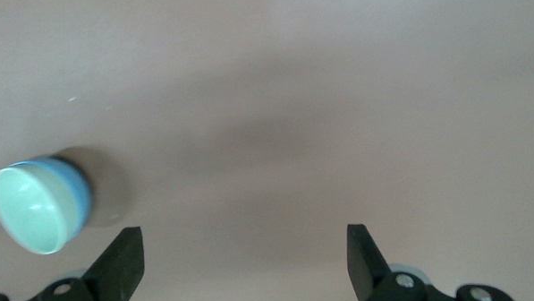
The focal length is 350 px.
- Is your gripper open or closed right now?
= My gripper is open, with its two fingers spread apart.
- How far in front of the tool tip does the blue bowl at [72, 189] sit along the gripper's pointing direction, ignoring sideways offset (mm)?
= 315
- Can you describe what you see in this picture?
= A rounded cup or bowl shape in mint green and blue sits at the left edge of a plain pale surface, with two black gripper fingers at the bottom.
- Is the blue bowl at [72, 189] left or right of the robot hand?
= left
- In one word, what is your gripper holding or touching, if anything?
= Nothing
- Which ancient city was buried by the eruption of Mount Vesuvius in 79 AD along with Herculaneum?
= Pompeii
